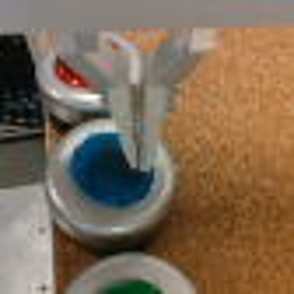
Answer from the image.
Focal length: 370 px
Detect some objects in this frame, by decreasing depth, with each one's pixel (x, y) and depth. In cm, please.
1. black keyboard: [19, 96]; 190.1 cm
2. white metal plate: [26, 225]; 66.9 cm
3. silver button with red top: [64, 92]; 21.6 cm
4. silver button with green top: [120, 274]; 16.0 cm

